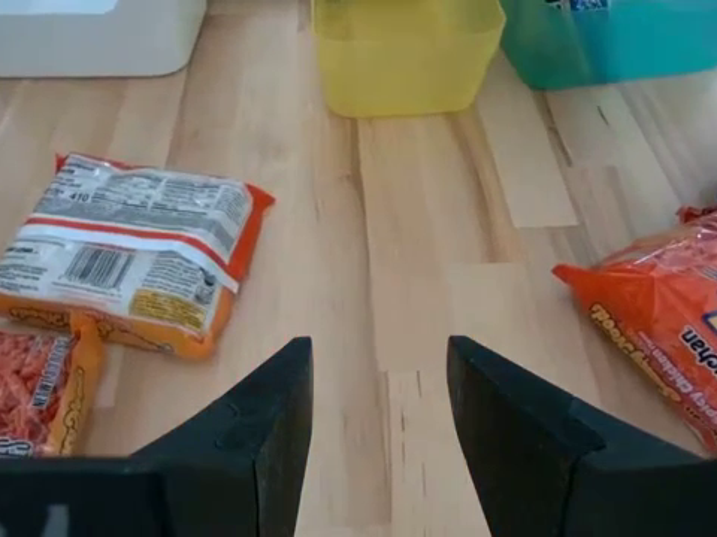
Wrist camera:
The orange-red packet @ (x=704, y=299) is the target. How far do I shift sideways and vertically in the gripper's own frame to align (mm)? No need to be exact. 159 millimeters to the right / 35 millimeters down.
